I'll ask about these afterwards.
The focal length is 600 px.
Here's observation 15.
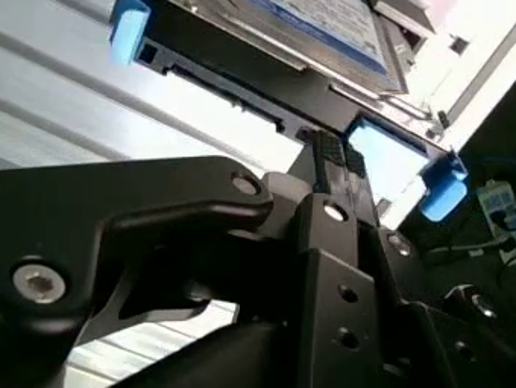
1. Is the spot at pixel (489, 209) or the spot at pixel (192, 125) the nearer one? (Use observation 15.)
spot at pixel (192, 125)
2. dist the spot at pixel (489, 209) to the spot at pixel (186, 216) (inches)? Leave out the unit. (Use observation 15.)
52.9
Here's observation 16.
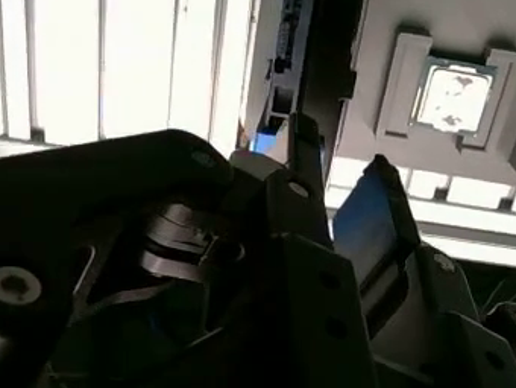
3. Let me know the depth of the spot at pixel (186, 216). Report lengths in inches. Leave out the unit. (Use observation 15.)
4.0
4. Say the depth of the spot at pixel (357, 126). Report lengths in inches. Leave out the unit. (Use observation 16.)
13.0
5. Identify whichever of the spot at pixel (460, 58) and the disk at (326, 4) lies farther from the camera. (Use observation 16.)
spot at pixel (460, 58)
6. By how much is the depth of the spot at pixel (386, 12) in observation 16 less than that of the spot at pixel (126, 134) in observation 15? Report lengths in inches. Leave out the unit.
2.7
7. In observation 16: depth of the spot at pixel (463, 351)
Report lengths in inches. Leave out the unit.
3.6
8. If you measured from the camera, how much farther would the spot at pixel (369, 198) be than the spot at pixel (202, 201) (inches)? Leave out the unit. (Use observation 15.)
1.6
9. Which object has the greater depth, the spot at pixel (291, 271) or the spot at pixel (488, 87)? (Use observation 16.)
spot at pixel (488, 87)
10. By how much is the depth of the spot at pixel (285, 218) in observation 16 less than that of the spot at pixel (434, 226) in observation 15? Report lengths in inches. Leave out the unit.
50.0
